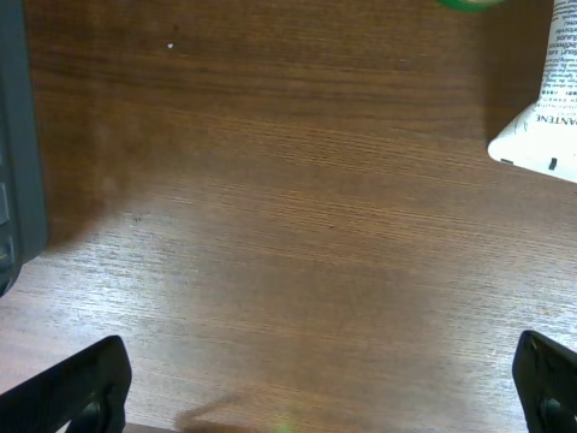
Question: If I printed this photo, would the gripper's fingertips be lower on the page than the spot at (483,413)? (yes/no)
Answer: no

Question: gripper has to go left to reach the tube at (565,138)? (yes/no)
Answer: no

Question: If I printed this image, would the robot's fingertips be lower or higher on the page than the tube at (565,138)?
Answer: lower

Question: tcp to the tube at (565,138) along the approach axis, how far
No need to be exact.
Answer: around 13cm

